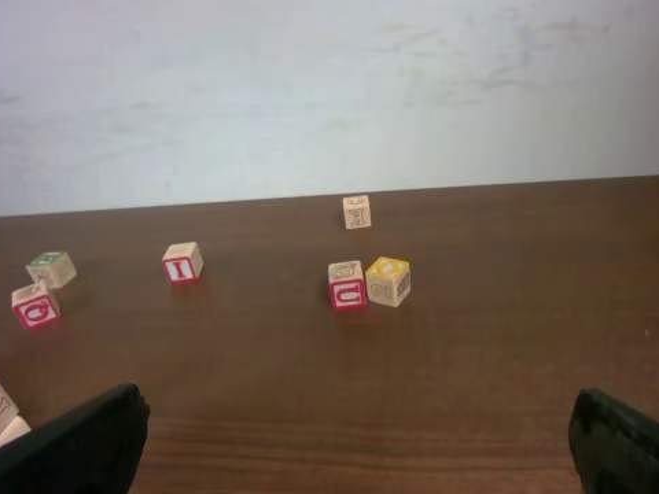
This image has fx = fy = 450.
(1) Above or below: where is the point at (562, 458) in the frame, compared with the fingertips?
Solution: below
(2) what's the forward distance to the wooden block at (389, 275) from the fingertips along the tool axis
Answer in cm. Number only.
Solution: 27
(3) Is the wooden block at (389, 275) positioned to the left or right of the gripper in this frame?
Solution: right
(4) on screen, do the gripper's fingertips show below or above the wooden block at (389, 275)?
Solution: below
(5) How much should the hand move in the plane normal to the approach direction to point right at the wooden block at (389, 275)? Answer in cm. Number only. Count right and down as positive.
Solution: 3, 11
